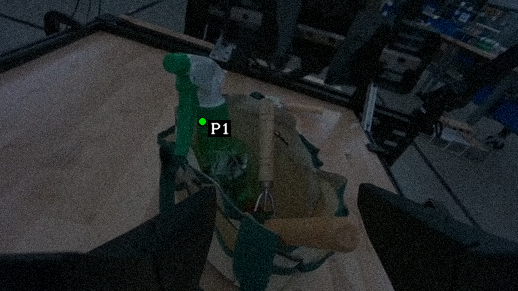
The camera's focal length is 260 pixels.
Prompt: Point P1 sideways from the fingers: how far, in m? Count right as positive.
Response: -0.059

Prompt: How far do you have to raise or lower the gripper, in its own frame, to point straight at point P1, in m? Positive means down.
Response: -0.002

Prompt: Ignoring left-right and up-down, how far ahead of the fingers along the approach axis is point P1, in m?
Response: 0.115

